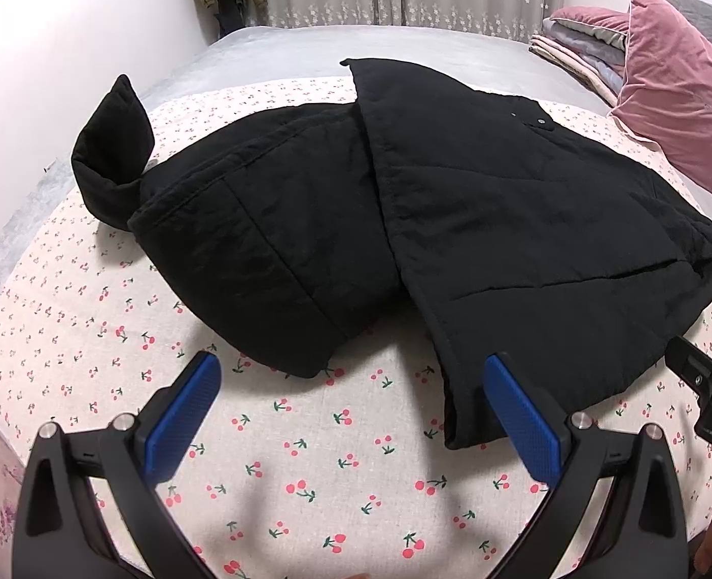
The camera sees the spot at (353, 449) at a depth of 16.7cm.
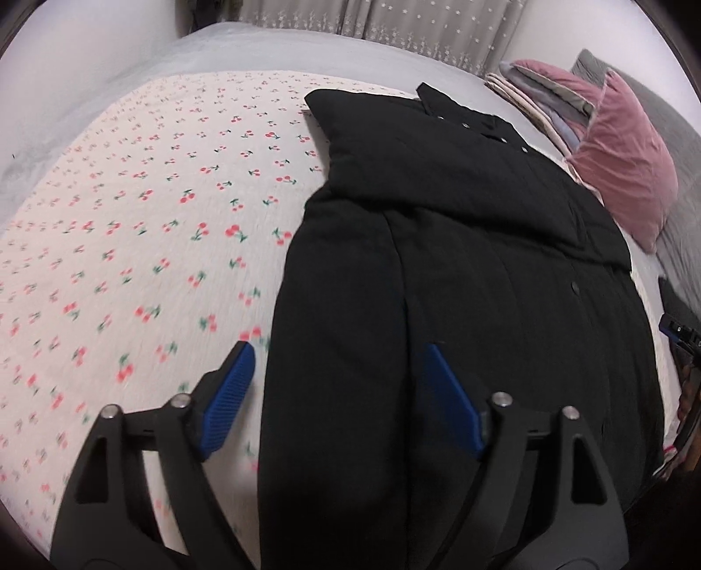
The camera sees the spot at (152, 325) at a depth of 12.8cm.
